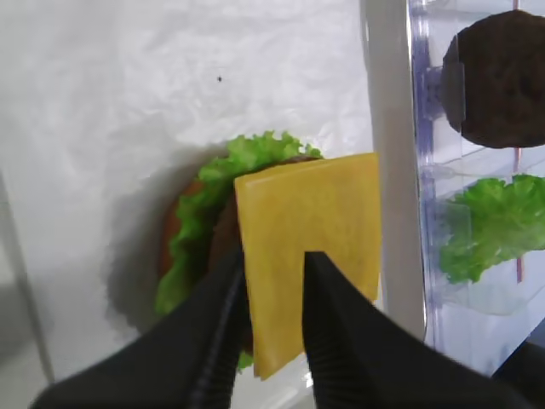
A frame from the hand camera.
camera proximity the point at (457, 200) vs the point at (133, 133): the point at (133, 133)
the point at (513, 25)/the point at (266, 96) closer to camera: the point at (266, 96)
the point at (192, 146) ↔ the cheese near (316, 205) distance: 6.3 centimeters
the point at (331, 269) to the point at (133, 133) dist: 11.0 centimeters
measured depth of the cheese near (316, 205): 18.0 centimeters
